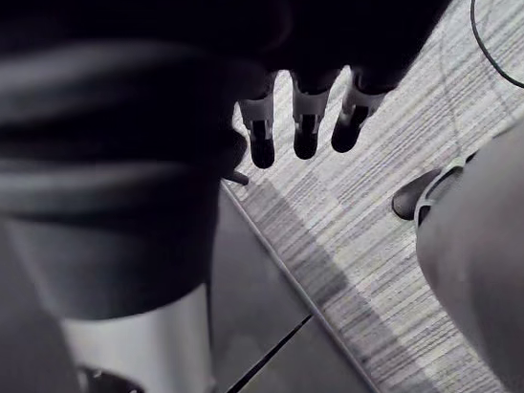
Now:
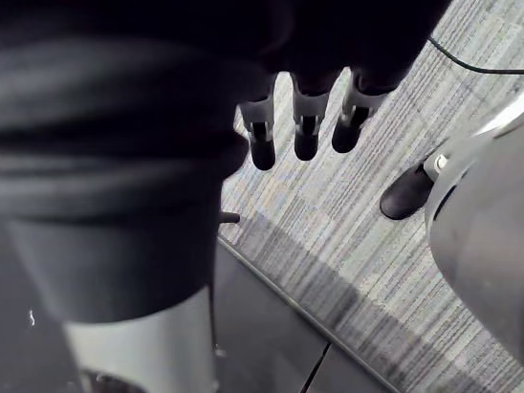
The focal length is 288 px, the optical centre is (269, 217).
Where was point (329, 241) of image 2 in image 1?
[331, 225]
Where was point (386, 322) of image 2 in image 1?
[367, 316]
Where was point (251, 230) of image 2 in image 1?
[256, 196]
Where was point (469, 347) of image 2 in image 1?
[442, 359]
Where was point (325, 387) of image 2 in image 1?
[302, 351]
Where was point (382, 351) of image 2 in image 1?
[356, 343]
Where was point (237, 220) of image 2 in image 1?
[245, 183]
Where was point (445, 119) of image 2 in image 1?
[482, 129]
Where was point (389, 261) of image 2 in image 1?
[386, 258]
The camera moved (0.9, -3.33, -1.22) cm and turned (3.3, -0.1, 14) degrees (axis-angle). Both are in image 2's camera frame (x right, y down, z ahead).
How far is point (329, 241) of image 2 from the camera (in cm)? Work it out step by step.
Match in image 1: (331, 225)
Lens distortion: small
Corrected for the turn = (331, 225) rotated by (-3.3, 0.1, -14) degrees = (334, 226)
Parallax in y = 226 - 241 = -15 px
Pixels from centre = 226 - 217 = 9 px
Depth = (focal length * move down - pixels from centre * move ahead) / parallax = (288 * (-3.33) - 9 * (-1.22)) / (-15) = (-959.04 - (-10.98)) / (-15) = -948.06 / (-15) = 63.2 cm
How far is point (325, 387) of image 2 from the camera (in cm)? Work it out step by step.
Match in image 1: (302, 351)
Lens distortion: small
Corrected for the turn = (302, 351) rotated by (-3.3, 0.1, -14) degrees = (338, 359)
Parallax in y = 359 - 387 = -28 px
Pixels from centre = 359 - 217 = 142 px
Depth = (focal length * move down - pixels from centre * move ahead) / parallax = (288 * (-3.33) - 142 * (-1.22)) / (-28) = (-959.04 - (-173.24)) / (-28) = -785.8 / (-28) = 28.1 cm
